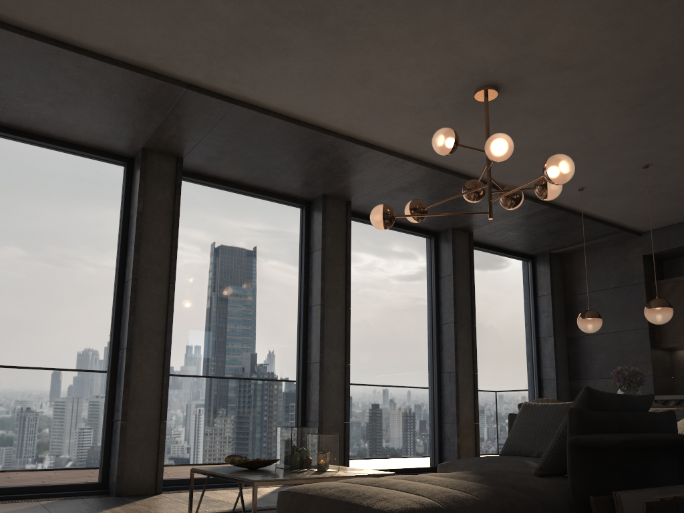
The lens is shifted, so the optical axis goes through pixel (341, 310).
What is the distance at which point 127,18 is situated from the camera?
12.0 ft

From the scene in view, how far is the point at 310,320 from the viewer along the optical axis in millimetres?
6252

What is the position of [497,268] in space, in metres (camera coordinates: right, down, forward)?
(2.16, -0.59, 8.21)

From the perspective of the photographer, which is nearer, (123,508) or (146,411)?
(123,508)

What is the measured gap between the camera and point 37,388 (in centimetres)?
480

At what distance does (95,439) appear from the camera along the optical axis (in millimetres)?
4996

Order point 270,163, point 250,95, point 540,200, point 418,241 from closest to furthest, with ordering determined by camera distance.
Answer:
point 250,95
point 270,163
point 540,200
point 418,241

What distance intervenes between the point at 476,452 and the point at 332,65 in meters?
4.82

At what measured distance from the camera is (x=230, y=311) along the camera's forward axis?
19.2ft

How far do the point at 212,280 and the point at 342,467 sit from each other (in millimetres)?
2685

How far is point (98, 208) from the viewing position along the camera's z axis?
17.3ft

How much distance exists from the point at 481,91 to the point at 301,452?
2.90 meters

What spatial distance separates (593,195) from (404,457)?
142 inches

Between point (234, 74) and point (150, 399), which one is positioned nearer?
point (234, 74)

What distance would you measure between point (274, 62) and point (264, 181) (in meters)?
1.99

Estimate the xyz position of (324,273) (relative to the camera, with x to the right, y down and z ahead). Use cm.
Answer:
(-19, -39, 620)

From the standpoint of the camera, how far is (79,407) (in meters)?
4.96

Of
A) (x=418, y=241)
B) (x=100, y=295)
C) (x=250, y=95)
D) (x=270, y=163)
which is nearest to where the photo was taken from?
(x=250, y=95)

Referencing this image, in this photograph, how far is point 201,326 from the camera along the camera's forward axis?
5667 mm

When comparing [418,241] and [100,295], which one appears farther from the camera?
[418,241]

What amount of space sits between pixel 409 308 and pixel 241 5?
4321 millimetres

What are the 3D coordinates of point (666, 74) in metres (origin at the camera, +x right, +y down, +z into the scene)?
(2.30, -1.67, 4.18)

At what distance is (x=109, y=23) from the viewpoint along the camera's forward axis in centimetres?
370
